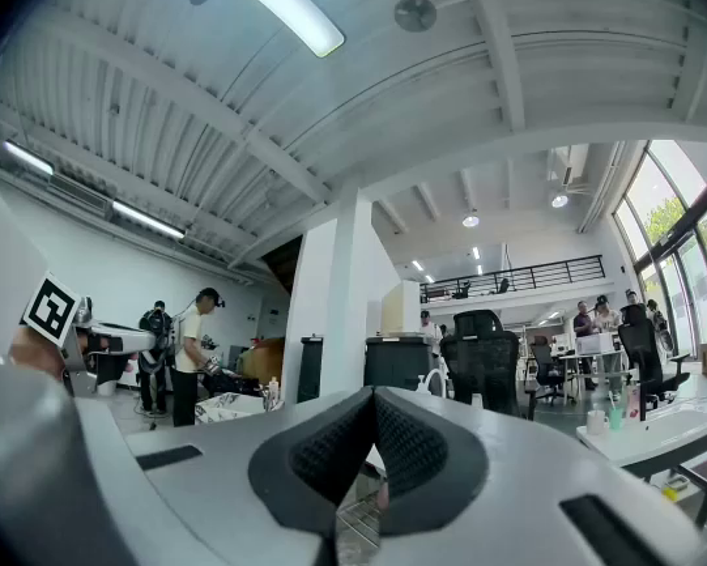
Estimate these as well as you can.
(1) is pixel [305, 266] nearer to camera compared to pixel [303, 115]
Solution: no
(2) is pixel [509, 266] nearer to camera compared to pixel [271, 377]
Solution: no
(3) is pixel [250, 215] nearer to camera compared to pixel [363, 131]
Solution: no
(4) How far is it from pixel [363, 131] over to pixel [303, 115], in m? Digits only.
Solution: 0.5
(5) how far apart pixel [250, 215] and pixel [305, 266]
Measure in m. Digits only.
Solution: 1.2
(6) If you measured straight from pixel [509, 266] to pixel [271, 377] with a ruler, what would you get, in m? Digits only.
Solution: 7.1
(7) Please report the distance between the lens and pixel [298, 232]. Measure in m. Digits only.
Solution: 2.6
